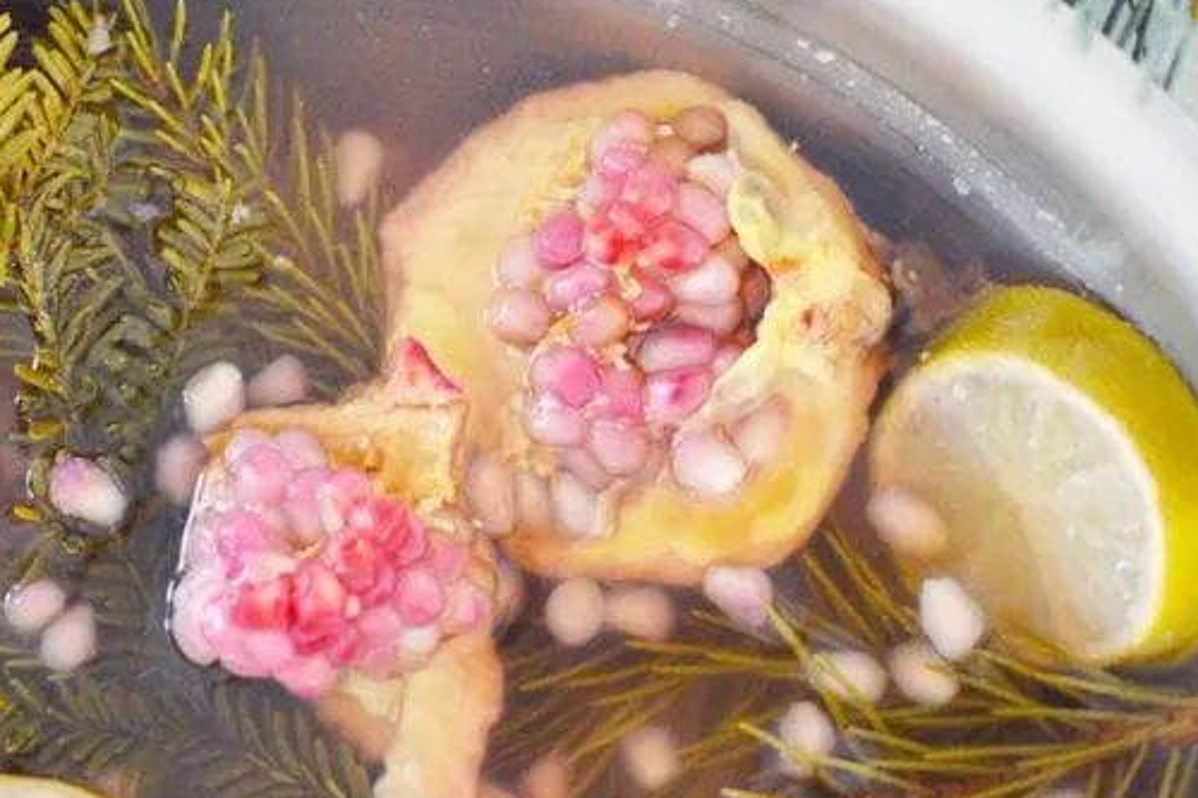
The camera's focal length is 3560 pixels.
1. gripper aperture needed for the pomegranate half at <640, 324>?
Roughly 80 mm.
